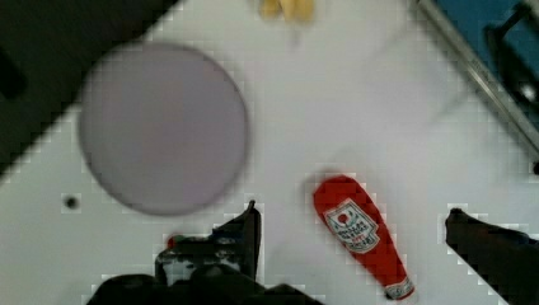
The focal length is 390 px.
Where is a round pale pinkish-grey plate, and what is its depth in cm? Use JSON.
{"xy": [163, 126], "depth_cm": 55.7}
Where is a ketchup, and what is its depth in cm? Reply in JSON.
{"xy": [345, 206], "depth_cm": 52.6}
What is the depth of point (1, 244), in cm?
54.9
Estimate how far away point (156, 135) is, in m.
0.55
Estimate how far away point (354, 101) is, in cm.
57.5
